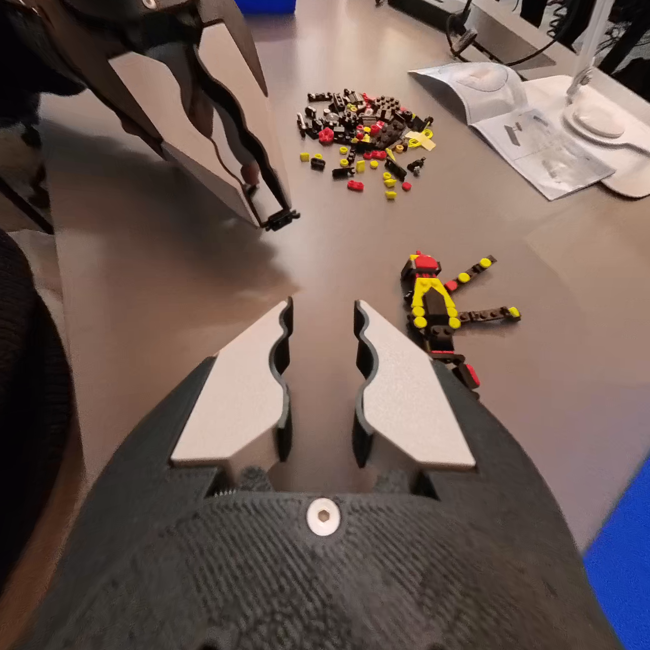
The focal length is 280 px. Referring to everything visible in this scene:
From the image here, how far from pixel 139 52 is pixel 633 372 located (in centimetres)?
38.3

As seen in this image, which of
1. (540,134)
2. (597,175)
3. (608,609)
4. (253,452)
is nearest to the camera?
(253,452)

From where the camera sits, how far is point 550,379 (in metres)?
0.199

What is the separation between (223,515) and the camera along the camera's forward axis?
0.050 meters

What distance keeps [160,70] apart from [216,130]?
5.83 inches

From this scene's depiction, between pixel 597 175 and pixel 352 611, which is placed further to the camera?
pixel 597 175

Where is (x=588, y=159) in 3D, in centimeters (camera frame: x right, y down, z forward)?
(30.2, -19.0, 31.8)

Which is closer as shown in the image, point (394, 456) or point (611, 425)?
point (394, 456)

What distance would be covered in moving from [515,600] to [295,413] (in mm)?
139

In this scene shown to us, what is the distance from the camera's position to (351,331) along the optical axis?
199 millimetres

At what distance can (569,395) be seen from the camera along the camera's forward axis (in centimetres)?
19.6

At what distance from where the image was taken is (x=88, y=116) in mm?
270

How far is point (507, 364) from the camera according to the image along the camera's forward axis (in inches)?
7.92

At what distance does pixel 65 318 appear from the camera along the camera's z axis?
18.2 cm

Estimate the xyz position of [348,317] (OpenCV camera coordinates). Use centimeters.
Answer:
(1.7, -0.5, 20.4)

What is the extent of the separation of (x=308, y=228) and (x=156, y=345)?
0.147 m

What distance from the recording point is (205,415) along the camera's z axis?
0.073m

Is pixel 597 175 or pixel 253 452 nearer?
pixel 253 452

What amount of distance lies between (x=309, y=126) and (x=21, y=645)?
361mm

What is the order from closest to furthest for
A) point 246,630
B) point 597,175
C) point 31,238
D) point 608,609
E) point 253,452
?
point 246,630 → point 253,452 → point 608,609 → point 31,238 → point 597,175

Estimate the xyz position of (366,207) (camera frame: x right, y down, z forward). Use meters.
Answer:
(0.039, -0.109, 0.257)

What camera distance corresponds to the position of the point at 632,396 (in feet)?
0.657

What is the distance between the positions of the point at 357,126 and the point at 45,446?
1.250ft
